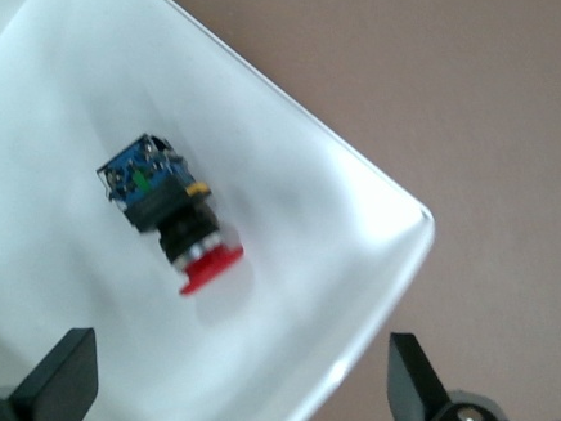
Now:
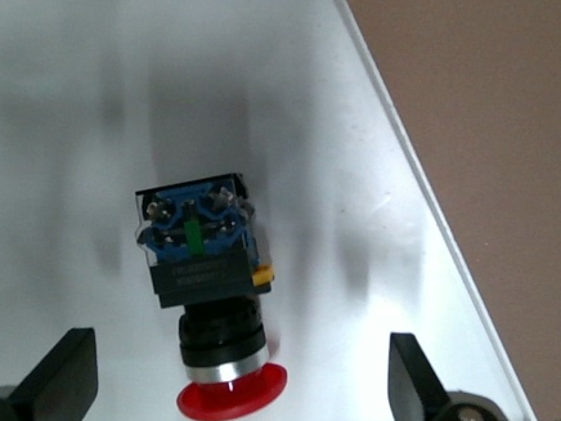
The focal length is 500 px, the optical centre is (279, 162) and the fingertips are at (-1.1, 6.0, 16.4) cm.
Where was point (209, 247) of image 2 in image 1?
[152, 184]
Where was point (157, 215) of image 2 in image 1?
[114, 180]
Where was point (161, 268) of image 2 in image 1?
[130, 209]
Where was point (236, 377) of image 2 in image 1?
[203, 251]
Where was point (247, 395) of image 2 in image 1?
[219, 261]
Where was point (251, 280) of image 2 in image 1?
[186, 192]
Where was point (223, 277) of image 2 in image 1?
[168, 198]
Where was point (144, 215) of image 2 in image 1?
[107, 183]
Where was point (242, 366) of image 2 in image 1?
[202, 242]
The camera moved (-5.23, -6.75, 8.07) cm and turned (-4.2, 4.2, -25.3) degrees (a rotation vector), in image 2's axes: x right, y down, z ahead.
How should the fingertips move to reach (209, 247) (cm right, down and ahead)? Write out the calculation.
In image 1: (152, 184)
Lens distortion: small
With the camera's turn undone = (152, 184) rotated by (4.2, -4.2, 25.3) degrees = (124, 83)
Disparity in y = 83 - 247 = -164 px
Pixels from centre = 83 - 162 = -79 px
Depth = (focal length · move down - pixels from centre · move ahead) / disparity = (500 · (-6.75) - (-79) · 8.07) / (-164) = (-3375 - (-637.53)) / (-164) = -2737.47 / (-164) = 16.7 cm
Right of the camera = (x - centre x) · depth / focal length = (209 - 279) · 16.7 / 500 = -2.3 cm
Down from the camera = (y - centre y) · depth / focal length = (247 - 162) · 16.7 / 500 = 2.8 cm
Offset = (right, down, depth) - fingertips = (-2.3, 2.8, 16.7) - (-1.1, 6.0, 16.4) = (-1.2, -3.2, 0.3) cm
Between the fingers? no
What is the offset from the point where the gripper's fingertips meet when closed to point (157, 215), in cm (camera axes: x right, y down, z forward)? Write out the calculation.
In image 1: (114, 180)
Lens distortion: small
With the camera's turn undone = (114, 180) rotated by (4.2, -4.2, 25.3) degrees = (89, 62)
Disparity in y = 62 - 215 = -153 px
Pixels from centre = 62 - 162 = -100 px
Depth = (focal length · move down - pixels from centre · move ahead) / disparity = (500 · (-6.75) - (-100) · 8.07) / (-153) = (-3375 - (-807)) / (-153) = -2568 / (-153) = 16.8 cm
Right of the camera = (x - centre x) · depth / focal length = (157 - 279) · 16.8 / 500 = -4.1 cm
Down from the camera = (y - centre y) · depth / focal length = (215 - 162) · 16.8 / 500 = 1.8 cm
Offset = (right, down, depth) - fingertips = (-4.1, 1.8, 16.8) - (-1.1, 6.0, 16.4) = (-3.0, -4.2, 0.4) cm
Between the fingers? no
